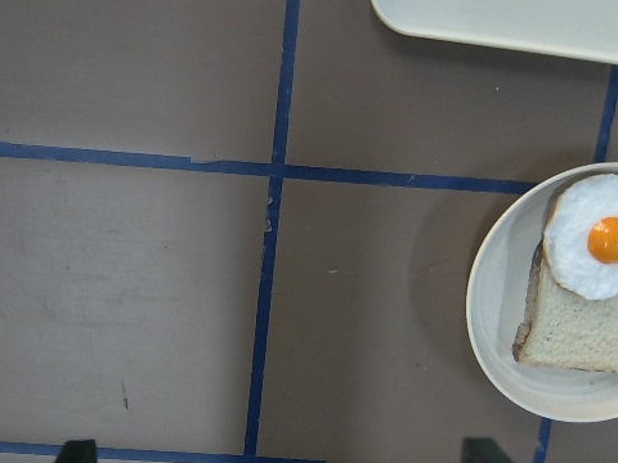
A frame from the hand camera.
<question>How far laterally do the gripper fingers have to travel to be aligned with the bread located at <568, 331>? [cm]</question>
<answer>Close to 24.6 cm right.</answer>
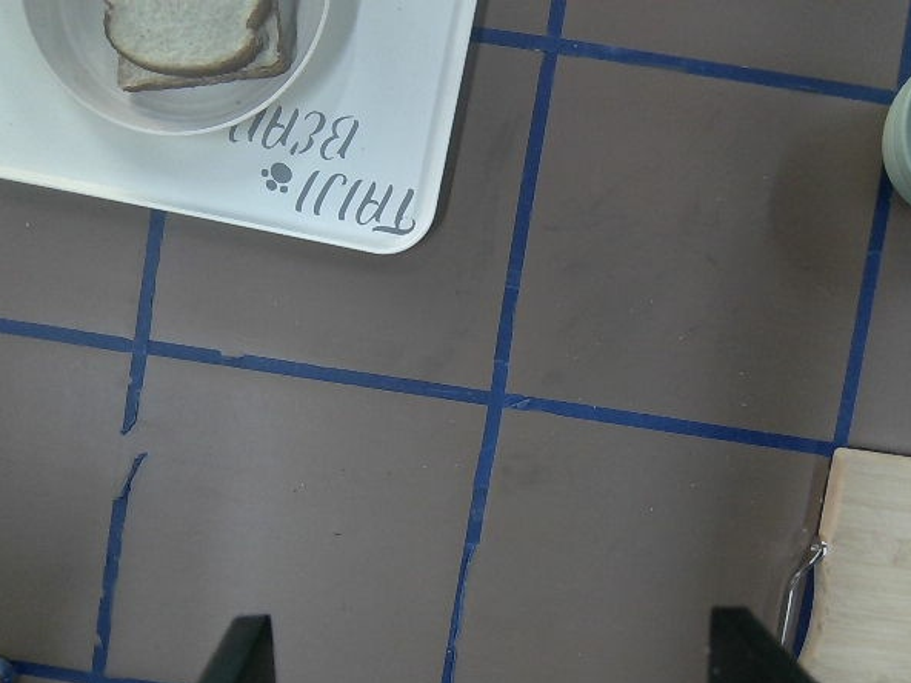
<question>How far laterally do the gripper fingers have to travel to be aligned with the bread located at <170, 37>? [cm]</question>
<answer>Close to 17.8 cm left.</answer>
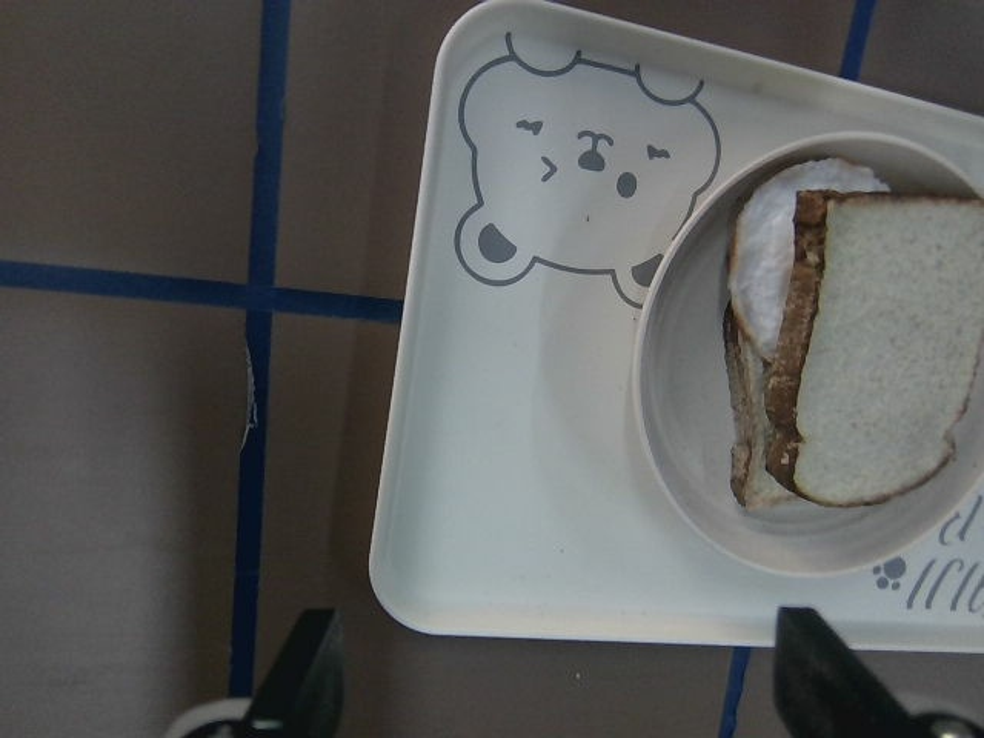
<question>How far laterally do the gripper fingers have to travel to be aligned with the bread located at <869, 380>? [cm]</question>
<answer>Close to 14.3 cm right.</answer>
